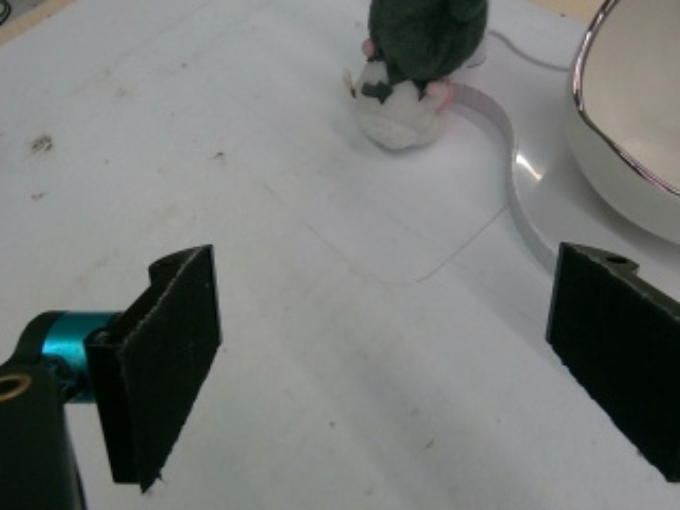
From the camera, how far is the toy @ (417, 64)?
approx. 0.233 metres

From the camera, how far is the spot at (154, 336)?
approx. 0.074 metres

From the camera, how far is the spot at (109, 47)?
approx. 0.406 metres

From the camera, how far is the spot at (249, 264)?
approx. 0.261 metres

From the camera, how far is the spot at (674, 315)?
approx. 0.072 metres

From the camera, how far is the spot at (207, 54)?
approx. 0.374 metres

